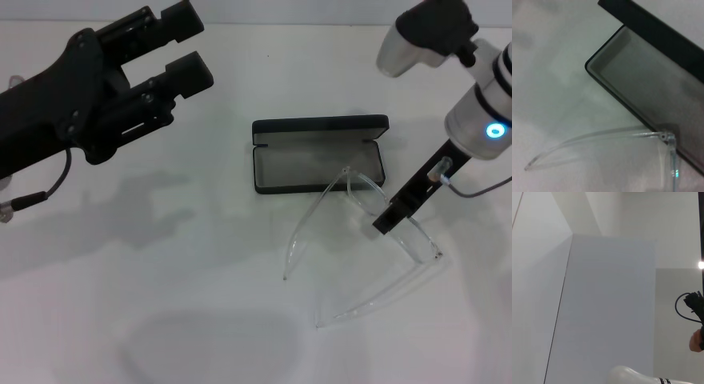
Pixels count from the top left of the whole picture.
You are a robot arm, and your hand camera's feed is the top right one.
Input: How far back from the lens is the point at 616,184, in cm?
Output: Roughly 21.2 cm
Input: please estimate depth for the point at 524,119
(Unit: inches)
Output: Roughly 9.6 in
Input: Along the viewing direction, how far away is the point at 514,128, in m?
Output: Roughly 0.243 m
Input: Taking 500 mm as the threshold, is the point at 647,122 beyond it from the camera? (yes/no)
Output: No
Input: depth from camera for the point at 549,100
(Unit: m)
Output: Roughly 0.246 m
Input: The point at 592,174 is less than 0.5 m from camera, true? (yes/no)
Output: Yes
